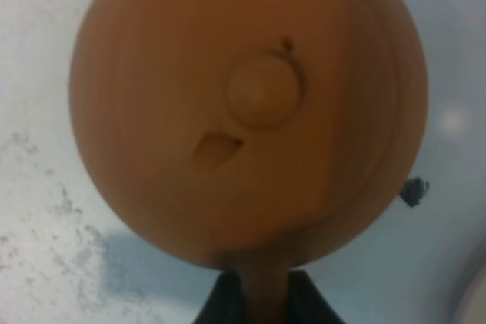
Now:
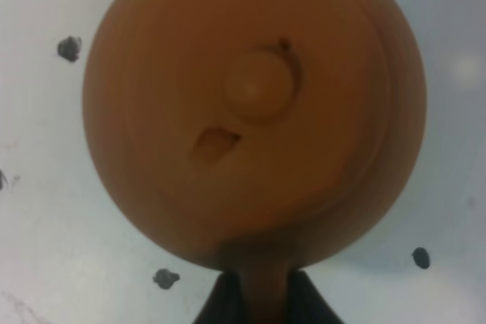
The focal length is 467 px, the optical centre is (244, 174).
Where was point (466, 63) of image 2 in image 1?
out of view
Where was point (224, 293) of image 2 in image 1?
on the gripper
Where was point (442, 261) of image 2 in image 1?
out of view
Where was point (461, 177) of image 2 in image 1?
out of view
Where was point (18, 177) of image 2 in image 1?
hidden
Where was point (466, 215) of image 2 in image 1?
out of view
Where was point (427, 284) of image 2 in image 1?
out of view
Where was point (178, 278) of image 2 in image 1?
out of view
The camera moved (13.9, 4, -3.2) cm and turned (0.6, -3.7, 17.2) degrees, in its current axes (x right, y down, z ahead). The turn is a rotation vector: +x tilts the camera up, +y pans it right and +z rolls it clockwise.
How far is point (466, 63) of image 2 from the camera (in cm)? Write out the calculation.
Same point in image 1: out of view, so can't triangulate
Estimated depth: about 19.1 cm
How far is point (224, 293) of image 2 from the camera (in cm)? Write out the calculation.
Same point in image 1: it moves with the camera, so can't triangulate
Estimated depth: about 10.3 cm
